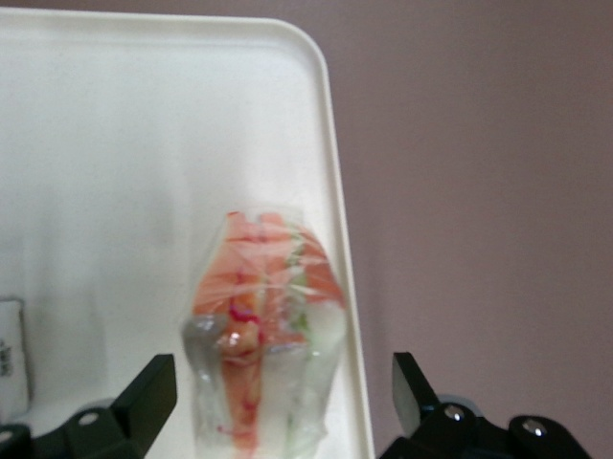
Can you tell how far the beige tray at pixel <115, 143> is from the camera?
(a) 53.0 centimeters
(b) 12.4 centimeters
(c) 32.6 centimeters
(d) 20.1 centimeters
Answer:
d
What translation, sideways and vertical only, points the jaws at the beige tray at pixel <115, 143>?
(a) 9.8 centimeters left, then 9.4 centimeters up
(b) 9.8 centimeters right, then 9.4 centimeters up
(c) 9.8 centimeters left, then 9.4 centimeters down
(d) 9.8 centimeters right, then 9.4 centimeters down
Answer:
a
Relative move from jaws to the sandwich at pixel <263, 335>, in centimetres?
Answer:
0.7 centimeters left, then 1.7 centimeters up, then 1.8 centimeters back
